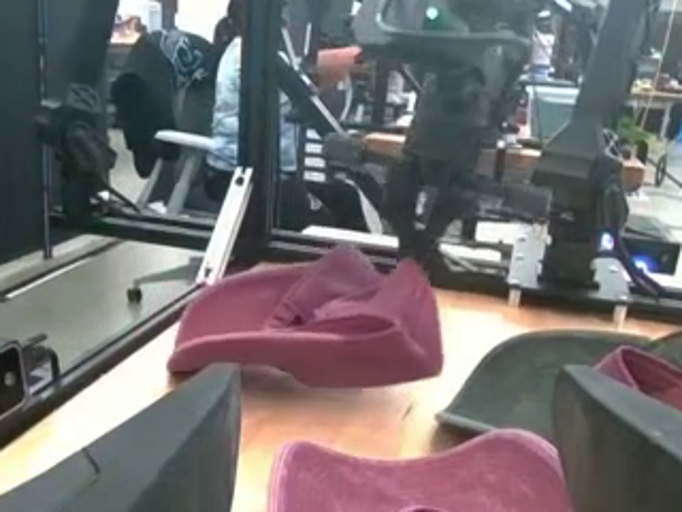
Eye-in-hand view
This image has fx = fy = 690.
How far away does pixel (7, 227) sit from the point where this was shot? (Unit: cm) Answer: About 278.9 centimeters from the camera.
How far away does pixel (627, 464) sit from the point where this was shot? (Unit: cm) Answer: About 8.2 centimeters from the camera.
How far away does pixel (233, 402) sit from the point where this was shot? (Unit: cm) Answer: About 9.8 centimeters from the camera.
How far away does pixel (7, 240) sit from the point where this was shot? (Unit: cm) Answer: About 280.0 centimeters from the camera.
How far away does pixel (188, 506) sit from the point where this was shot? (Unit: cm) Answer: About 7.9 centimeters from the camera.
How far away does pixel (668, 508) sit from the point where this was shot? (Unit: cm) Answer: About 7.4 centimeters from the camera.
